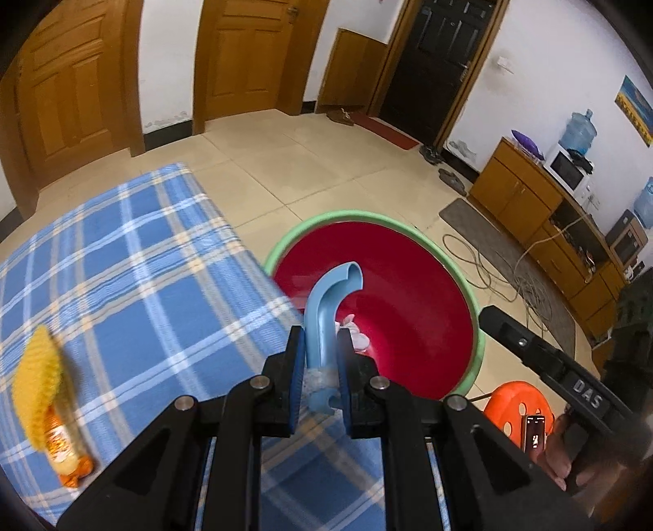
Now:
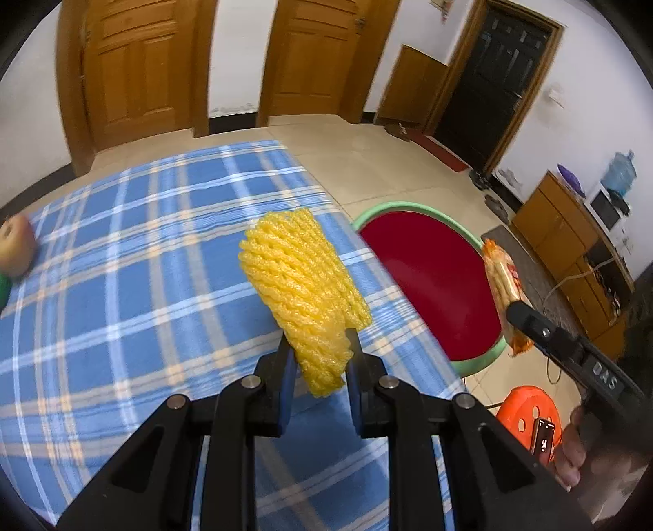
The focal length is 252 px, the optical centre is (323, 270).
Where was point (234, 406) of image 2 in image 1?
on the gripper
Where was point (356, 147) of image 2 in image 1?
[298, 139]
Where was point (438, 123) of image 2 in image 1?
[383, 103]
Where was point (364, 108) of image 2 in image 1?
[303, 98]
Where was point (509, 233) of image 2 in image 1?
[469, 205]
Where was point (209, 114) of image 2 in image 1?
[144, 130]
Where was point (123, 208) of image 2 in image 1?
[32, 288]
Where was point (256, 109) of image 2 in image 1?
[190, 117]
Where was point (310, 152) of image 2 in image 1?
[249, 153]
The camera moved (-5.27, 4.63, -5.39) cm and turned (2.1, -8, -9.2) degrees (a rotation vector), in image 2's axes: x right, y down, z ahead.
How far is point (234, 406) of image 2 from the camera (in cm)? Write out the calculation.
Same point in image 1: it moves with the camera, so can't triangulate
Depth by eye ≈ 6.3 cm
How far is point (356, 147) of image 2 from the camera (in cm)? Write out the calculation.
Same point in image 1: (298, 139)
Lens distortion: too large to triangulate
Depth by eye ≈ 164.7 cm
